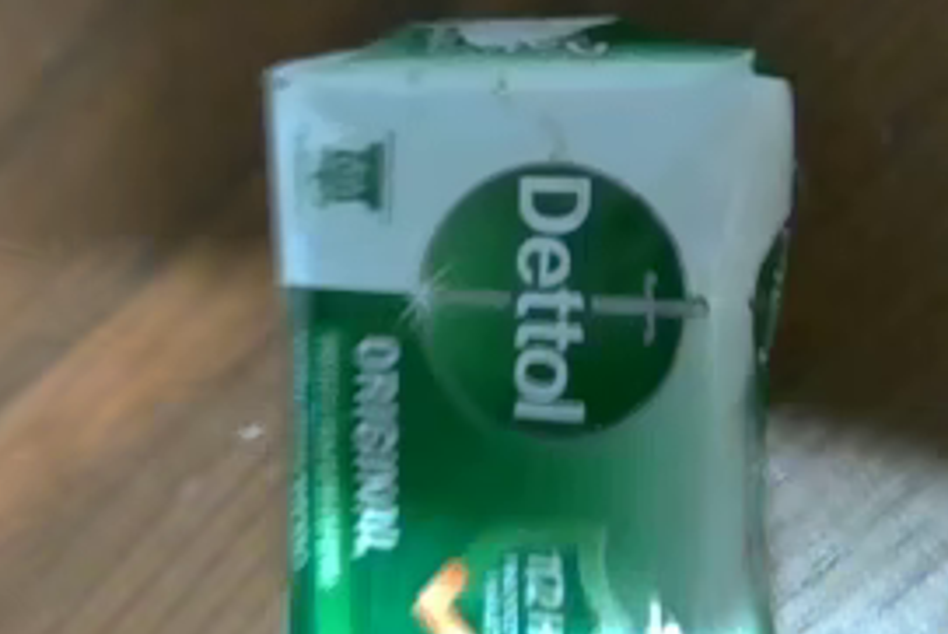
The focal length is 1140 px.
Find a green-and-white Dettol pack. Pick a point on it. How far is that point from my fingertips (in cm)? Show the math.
Where the fingertips would meet: at (476, 605), depth ≈ 9.5 cm
Green-and-white Dettol pack: at (533, 169), depth ≈ 11.5 cm
Forward = object depth - fingertip depth = 11.5 - 9.5 = 2.0 cm
Right of the fingertips ≈ 0.6 cm
Down from the fingertips ≈ -3.7 cm
Straight-line distance = √(forward² + right² + down²) = √(2.0² + 0.6² + (-3.7)²) = 4.2 cm
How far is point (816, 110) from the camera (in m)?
0.14
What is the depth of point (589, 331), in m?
0.11
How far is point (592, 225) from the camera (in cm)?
11.3
